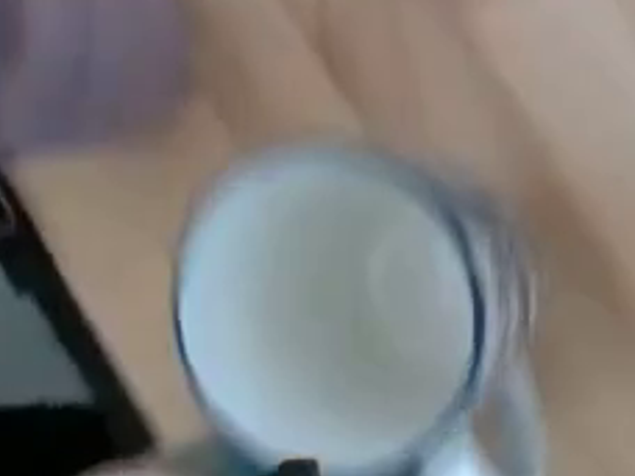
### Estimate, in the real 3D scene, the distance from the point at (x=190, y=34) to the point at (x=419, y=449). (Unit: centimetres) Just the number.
20.2

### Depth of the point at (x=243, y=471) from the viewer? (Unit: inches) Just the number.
9.4

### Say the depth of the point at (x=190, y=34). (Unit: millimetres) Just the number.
351

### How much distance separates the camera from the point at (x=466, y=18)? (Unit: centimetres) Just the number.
30.9

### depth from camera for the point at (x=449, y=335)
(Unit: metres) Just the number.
0.205

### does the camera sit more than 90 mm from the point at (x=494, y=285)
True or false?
true

